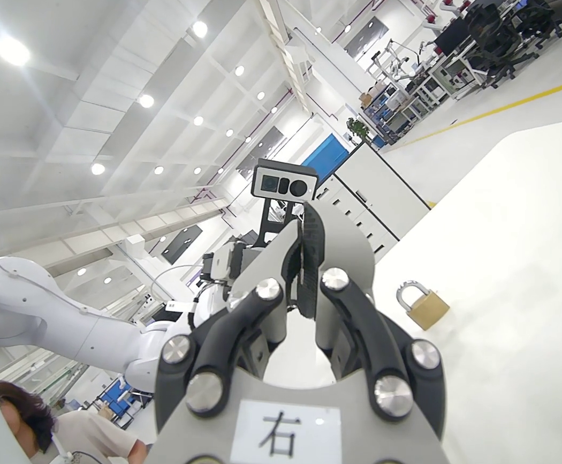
Q1. Is the surface at 68,103 more distant from the camera than 20 ft? (Y/N)
A1. N.

Q2. What distance is the brass padlock at 426,309 from the camera at? Tell me briefly.
A2. Looks like 1.0 ft.

Q3. Find the distance between the surface at 223,230 and the camera. Tell me briefly.
A3. 18.8 ft or so.

